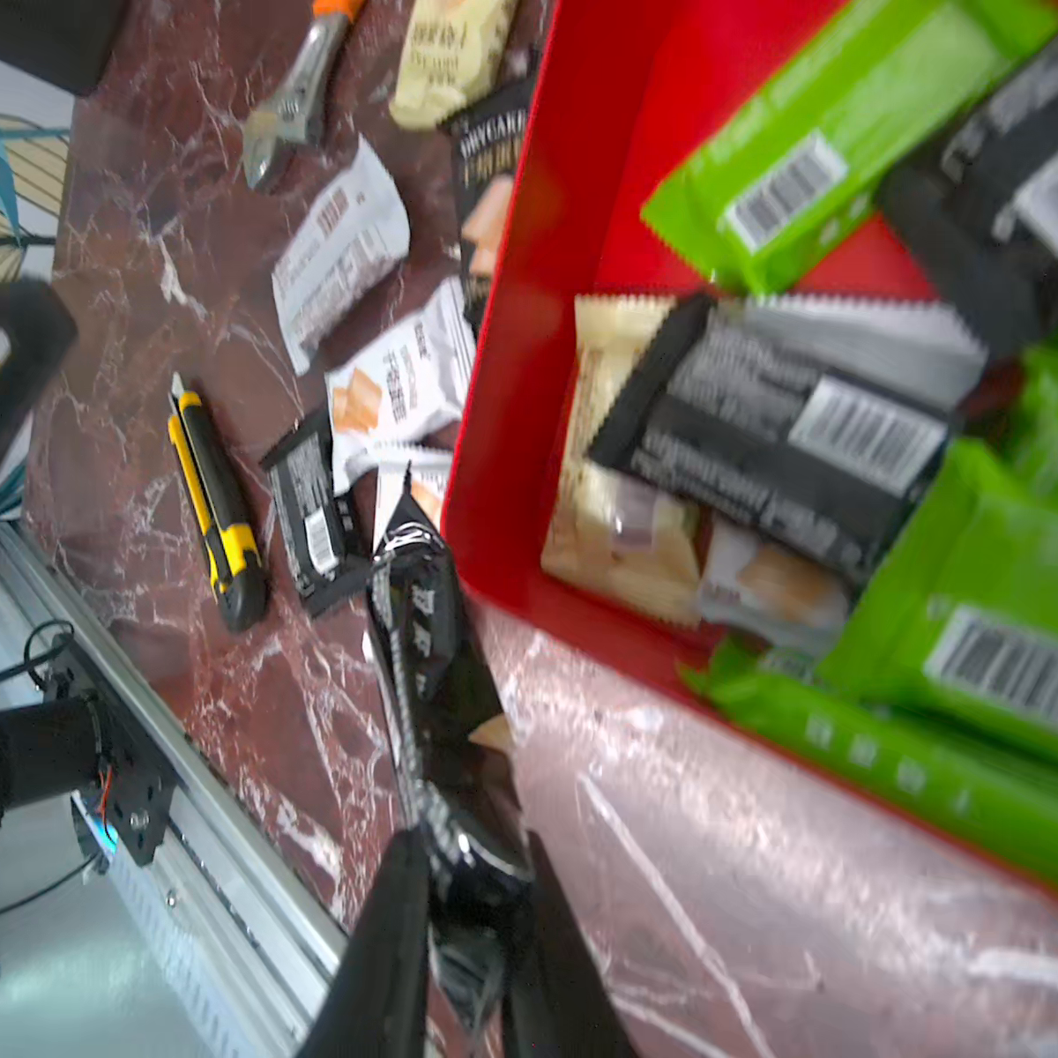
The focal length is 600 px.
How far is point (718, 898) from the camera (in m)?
0.18
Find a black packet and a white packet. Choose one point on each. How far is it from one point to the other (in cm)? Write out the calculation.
Black packet: pixel (742, 424), depth ≈ 15.3 cm
White packet: pixel (348, 244), depth ≈ 26.6 cm
Difference in the image plane ≈ 15.3 cm
Depth difference = 26.6 - 15.3 = 11.3 cm
Distance = sqrt(difference in the image plane^2 + depth difference^2) = sqrt(15.3^2 + 11.3^2) = 19.0 cm
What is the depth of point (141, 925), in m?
0.41
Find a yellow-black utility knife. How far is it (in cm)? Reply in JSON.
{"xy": [219, 501], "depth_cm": 33.2}
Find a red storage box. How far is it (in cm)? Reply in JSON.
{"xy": [648, 71], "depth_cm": 19.4}
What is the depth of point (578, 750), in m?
0.21
